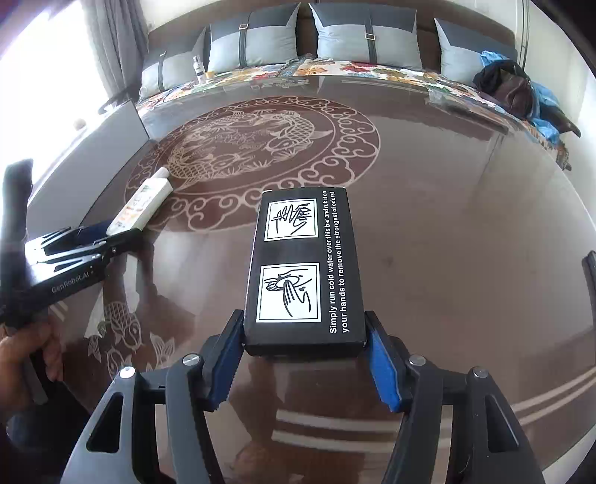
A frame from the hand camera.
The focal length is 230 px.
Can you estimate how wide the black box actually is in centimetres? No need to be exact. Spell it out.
Five centimetres.
